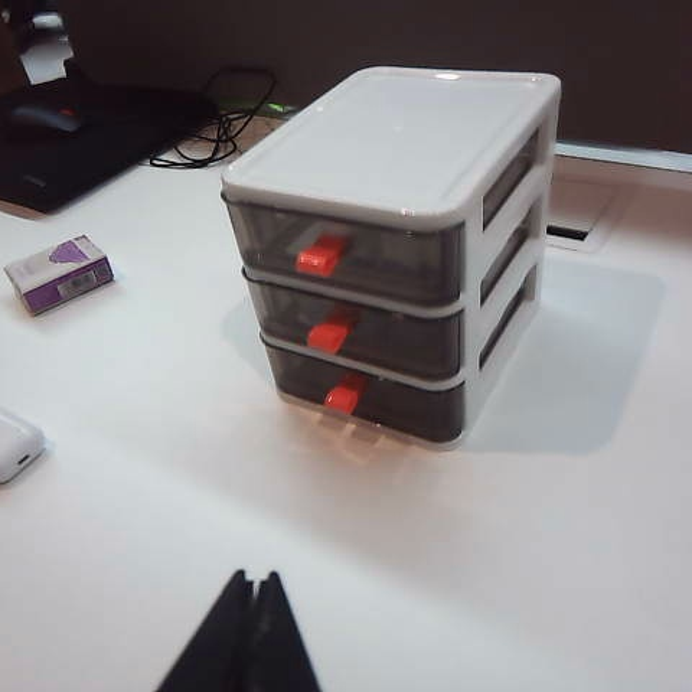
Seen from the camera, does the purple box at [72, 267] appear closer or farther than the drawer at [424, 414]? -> farther
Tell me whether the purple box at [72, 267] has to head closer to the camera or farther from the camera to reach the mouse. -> farther
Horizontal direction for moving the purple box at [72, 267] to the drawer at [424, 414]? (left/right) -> right
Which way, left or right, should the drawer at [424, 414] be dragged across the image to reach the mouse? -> left
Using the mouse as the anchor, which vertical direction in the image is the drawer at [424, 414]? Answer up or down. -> down
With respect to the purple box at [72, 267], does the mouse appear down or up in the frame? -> up
